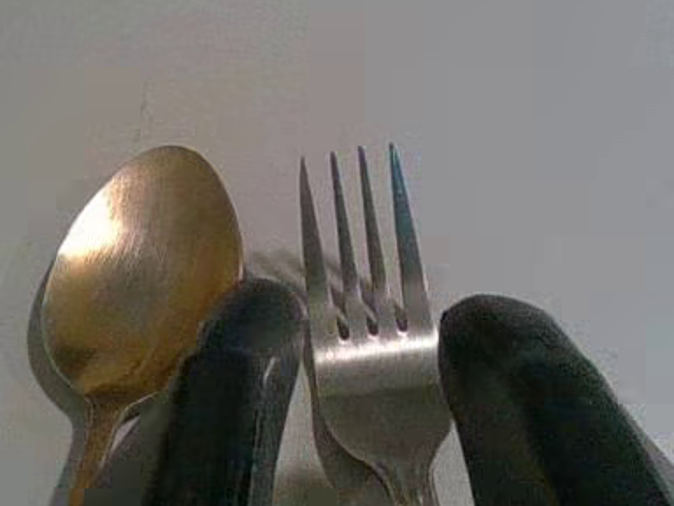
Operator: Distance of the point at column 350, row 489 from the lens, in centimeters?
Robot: Around 12.3 cm.
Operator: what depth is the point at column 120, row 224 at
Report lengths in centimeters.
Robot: Somewhere near 15.4 cm.
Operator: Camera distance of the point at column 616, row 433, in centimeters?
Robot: Roughly 6.9 cm.
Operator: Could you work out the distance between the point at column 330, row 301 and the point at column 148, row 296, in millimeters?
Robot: I'd say 37 mm.
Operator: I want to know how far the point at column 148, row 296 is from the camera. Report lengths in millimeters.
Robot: 141 mm or so.
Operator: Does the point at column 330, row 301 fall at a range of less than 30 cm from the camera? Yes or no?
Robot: yes
